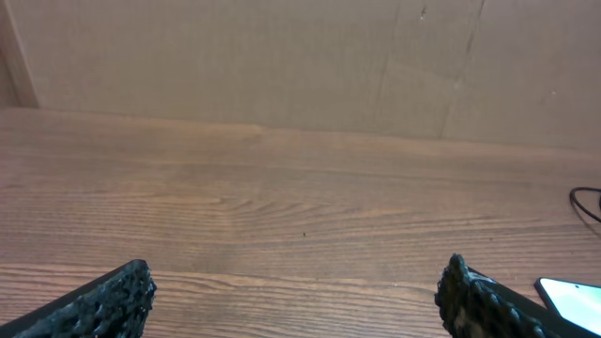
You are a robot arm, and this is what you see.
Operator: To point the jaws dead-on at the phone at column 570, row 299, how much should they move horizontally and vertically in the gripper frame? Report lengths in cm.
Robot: Go 26.3 cm right and 17.1 cm down.
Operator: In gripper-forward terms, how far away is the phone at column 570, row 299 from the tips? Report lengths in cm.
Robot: 13.9 cm ahead.
